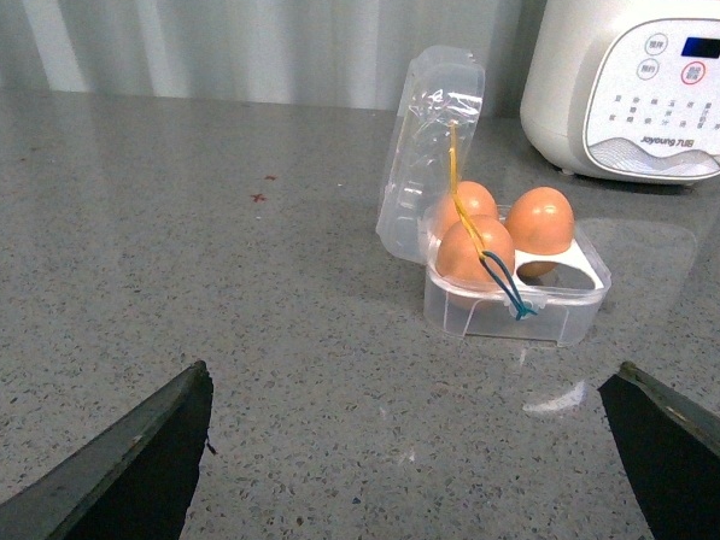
Which is at less depth: point x=532, y=78 or point x=29, y=265?
A. point x=532, y=78
B. point x=29, y=265
Answer: B. point x=29, y=265
Camera-to-point x=87, y=111 range?
A. 287 millimeters
B. 651 millimeters
C. 980 millimeters
D. 432 millimeters
Answer: B. 651 millimeters
Estimate the real-world distance between point x=356, y=326 and point x=575, y=334.
A. 121 millimeters
B. 350 millimeters
C. 206 millimeters
D. 71 millimeters
Answer: A. 121 millimeters
In three-dimensional space, how far apart are point x=532, y=78 and point x=708, y=341?
A. 349 millimeters
B. 171 millimeters
C. 713 millimeters
D. 83 millimeters
Answer: A. 349 millimeters
How far is point x=575, y=334 from where the picture was taken?
A. 154 millimeters
B. 447 millimeters
C. 262 millimeters
Answer: C. 262 millimeters
